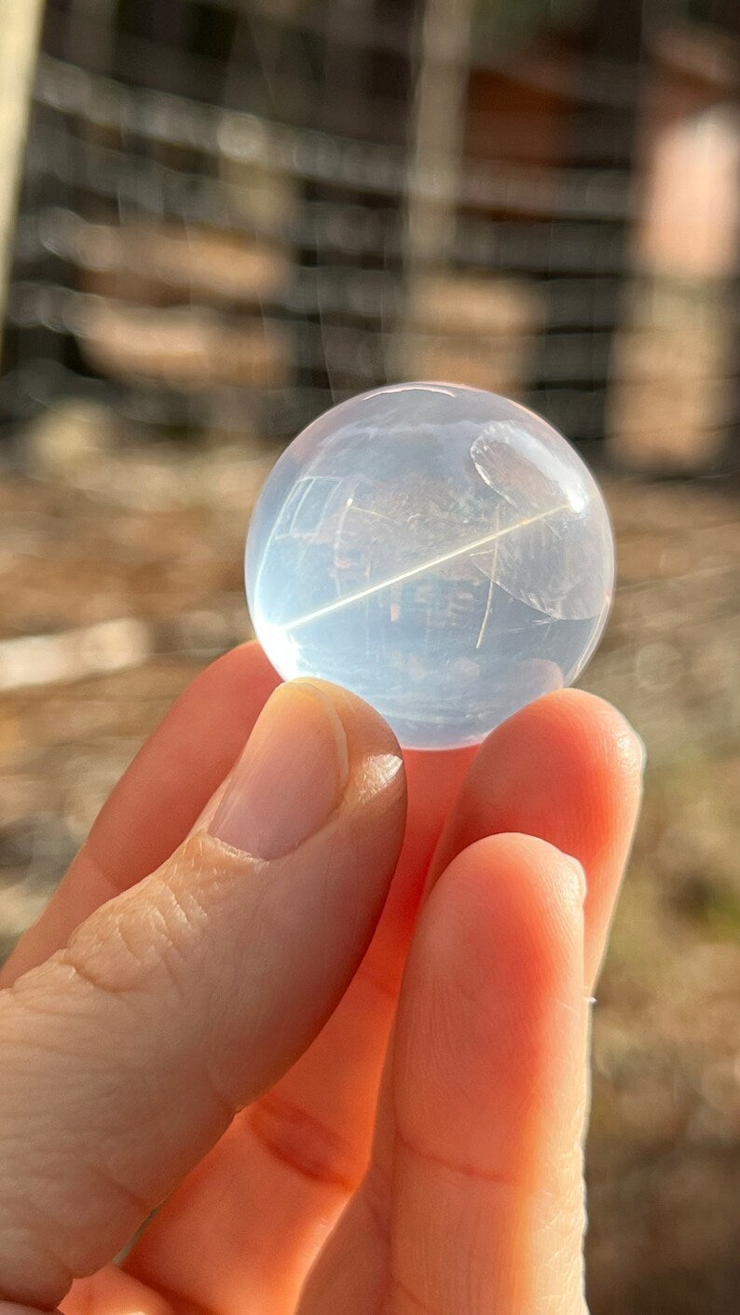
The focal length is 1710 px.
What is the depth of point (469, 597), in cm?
14.2
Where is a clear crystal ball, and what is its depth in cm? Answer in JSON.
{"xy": [431, 559], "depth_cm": 14.2}
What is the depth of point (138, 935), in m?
0.130
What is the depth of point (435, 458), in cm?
14.3
